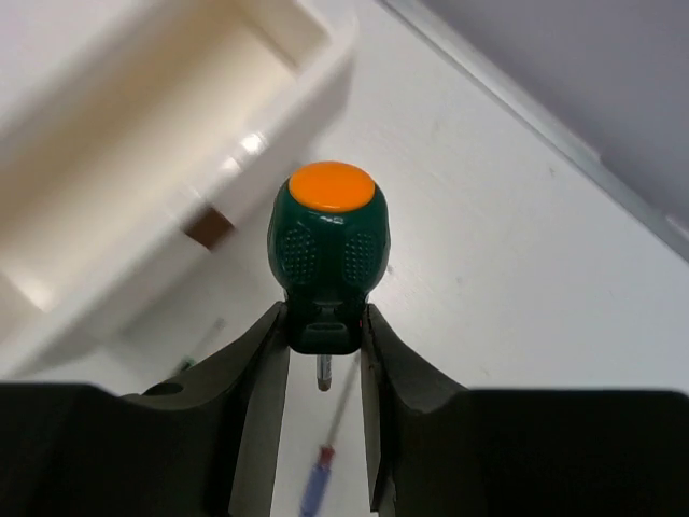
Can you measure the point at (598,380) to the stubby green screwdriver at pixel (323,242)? 44.2 cm.
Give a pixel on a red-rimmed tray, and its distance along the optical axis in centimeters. I can't see the red-rimmed tray here.
